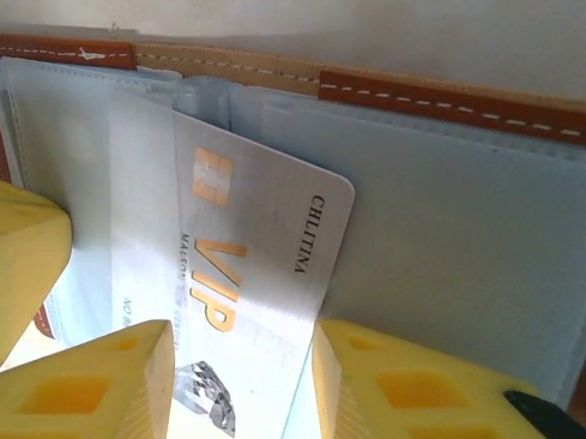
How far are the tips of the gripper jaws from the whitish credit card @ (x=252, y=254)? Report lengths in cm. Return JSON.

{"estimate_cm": 1.7}

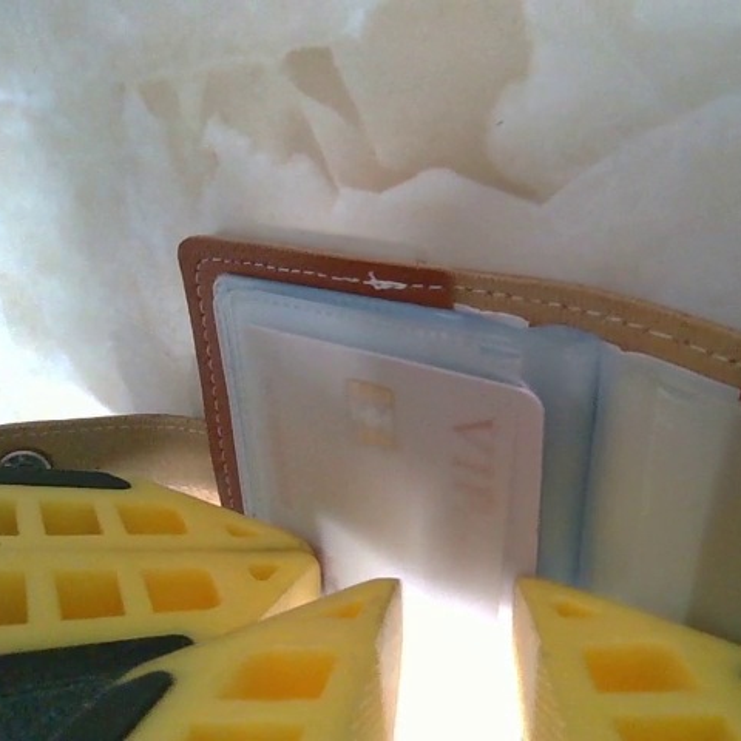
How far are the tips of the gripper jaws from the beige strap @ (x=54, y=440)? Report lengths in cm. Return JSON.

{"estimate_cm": 9.9}

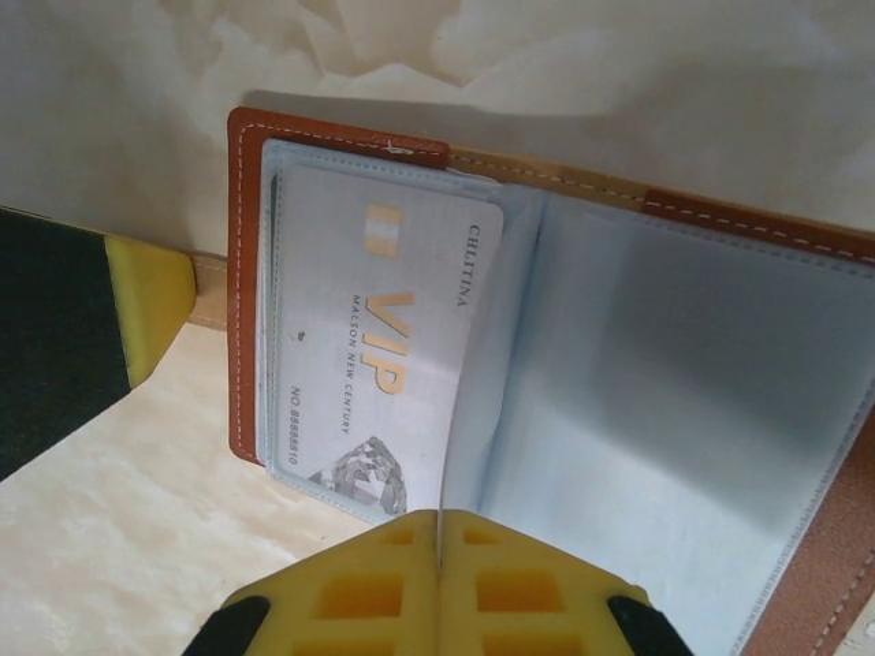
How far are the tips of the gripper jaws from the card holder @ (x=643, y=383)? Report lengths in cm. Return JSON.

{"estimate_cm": 6.0}

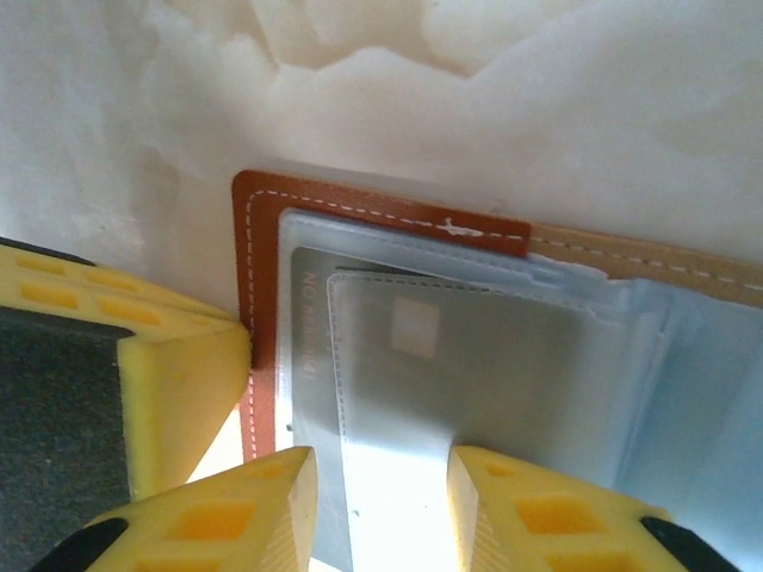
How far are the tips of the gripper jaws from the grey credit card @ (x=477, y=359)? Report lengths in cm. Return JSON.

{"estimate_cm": 2.9}

